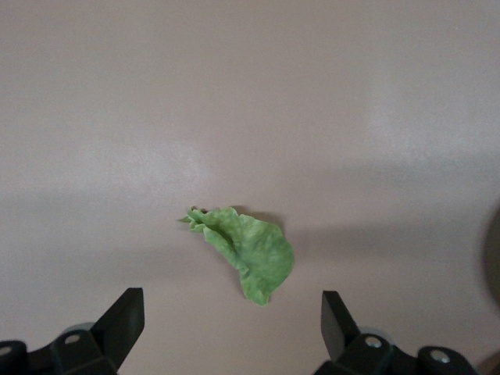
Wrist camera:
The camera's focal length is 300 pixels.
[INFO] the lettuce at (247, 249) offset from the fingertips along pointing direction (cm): 15.3
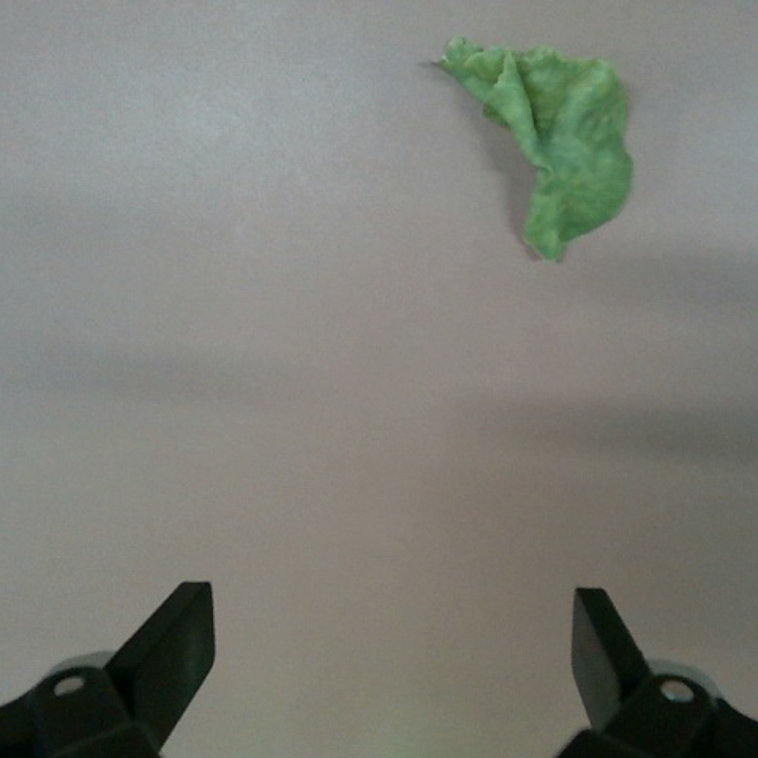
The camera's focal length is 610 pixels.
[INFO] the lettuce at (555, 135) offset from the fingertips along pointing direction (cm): 17.7
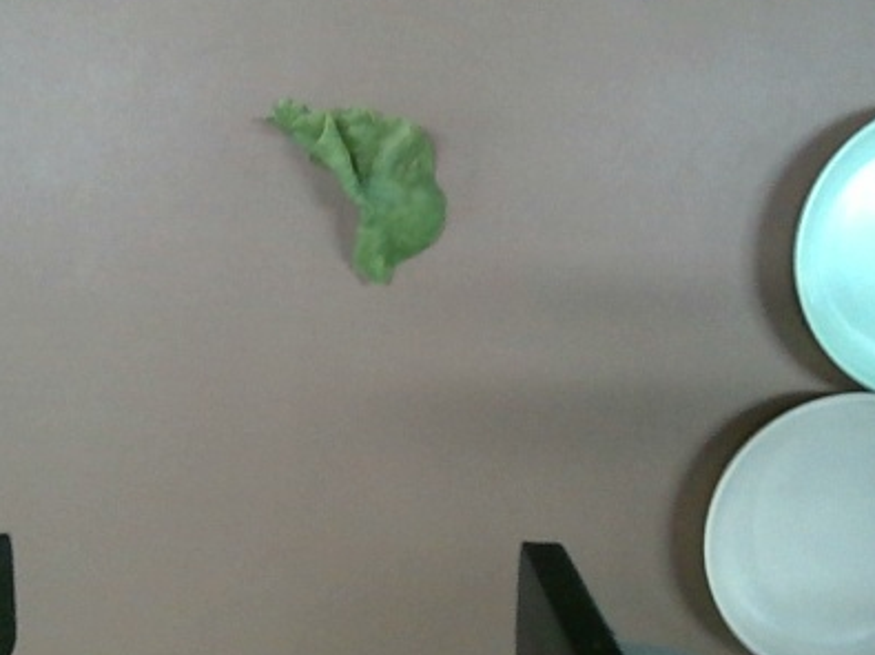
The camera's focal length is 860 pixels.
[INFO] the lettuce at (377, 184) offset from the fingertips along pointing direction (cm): 37.5
